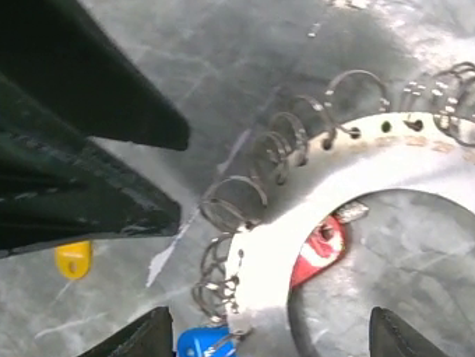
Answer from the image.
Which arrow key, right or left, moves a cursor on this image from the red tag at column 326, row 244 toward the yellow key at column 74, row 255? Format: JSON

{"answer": "left"}

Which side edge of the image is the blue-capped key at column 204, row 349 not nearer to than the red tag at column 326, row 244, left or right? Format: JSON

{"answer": "right"}

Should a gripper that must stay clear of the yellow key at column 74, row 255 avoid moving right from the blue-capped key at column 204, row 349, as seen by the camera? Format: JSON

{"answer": "no"}

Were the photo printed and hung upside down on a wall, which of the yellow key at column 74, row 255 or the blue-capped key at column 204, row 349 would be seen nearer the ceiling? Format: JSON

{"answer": "the blue-capped key"}

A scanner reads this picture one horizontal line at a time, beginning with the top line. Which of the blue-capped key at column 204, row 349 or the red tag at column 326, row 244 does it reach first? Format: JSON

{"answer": "the red tag"}

